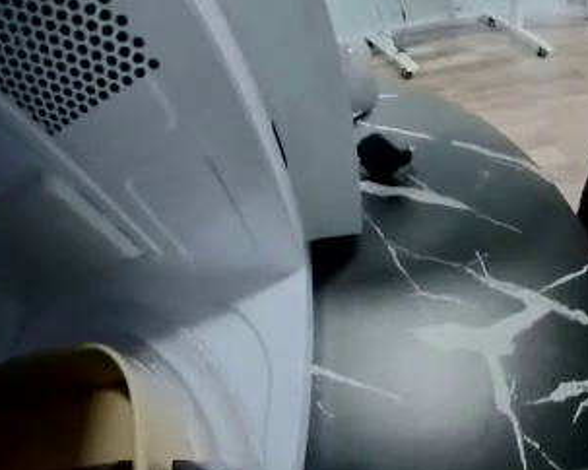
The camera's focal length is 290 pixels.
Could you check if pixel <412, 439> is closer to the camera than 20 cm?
Yep.
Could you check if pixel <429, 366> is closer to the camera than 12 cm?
Nope.
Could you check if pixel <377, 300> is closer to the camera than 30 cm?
Yep.
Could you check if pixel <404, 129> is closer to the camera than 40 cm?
Yep.
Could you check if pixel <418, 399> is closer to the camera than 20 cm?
Yep.
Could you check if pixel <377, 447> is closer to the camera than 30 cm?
Yep.
